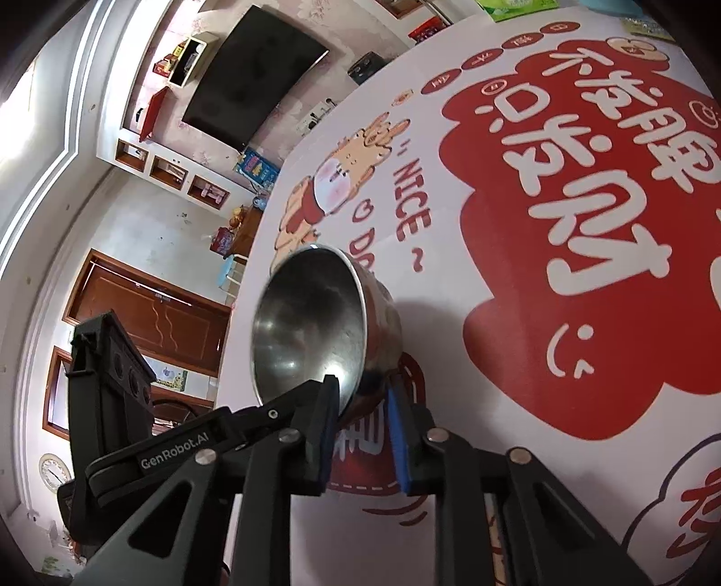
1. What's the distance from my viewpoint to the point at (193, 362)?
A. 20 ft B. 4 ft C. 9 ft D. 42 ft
C
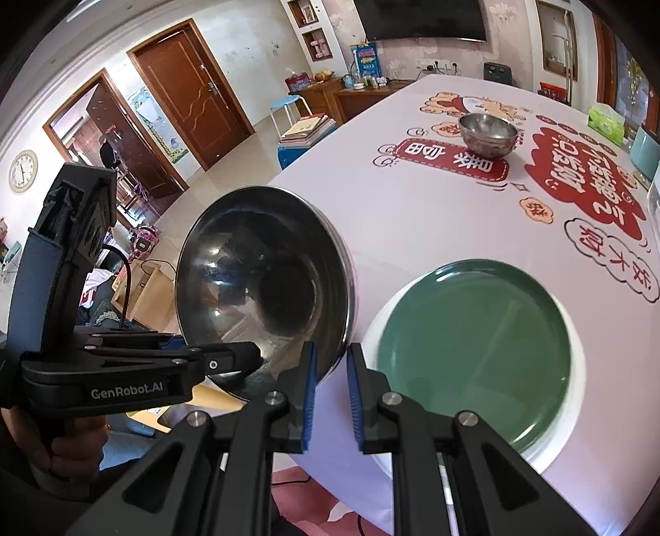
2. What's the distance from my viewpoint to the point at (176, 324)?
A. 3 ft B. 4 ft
B
